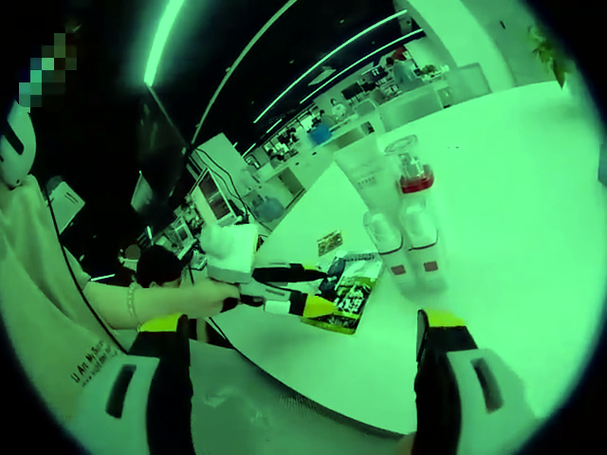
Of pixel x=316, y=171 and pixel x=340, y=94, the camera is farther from pixel x=340, y=94.
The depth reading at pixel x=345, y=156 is 0.21 metres.
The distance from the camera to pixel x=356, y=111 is 3.06 metres.
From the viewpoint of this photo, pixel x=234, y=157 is 4.37 metres away.
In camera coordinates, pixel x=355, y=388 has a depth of 0.16 metres.
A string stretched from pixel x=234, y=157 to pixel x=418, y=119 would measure 4.34 metres.
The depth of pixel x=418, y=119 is 0.80 metres.
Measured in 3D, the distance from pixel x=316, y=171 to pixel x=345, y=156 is 2.79 metres.
